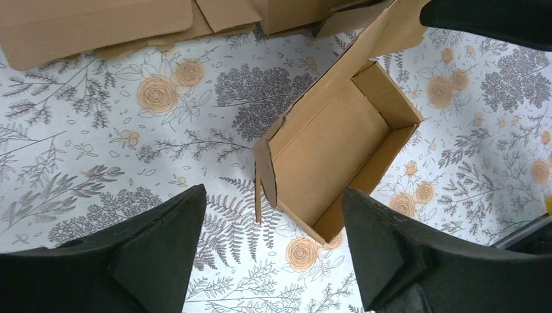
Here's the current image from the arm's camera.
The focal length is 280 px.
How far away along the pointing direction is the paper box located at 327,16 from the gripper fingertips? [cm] About 21.6 cm.
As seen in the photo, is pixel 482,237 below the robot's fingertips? Yes.
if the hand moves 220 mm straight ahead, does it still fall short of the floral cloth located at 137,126 No.
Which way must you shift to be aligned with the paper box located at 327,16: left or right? Right.
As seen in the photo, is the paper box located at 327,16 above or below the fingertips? Above.
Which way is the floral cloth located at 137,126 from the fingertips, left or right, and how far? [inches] Left: 5.6 in.
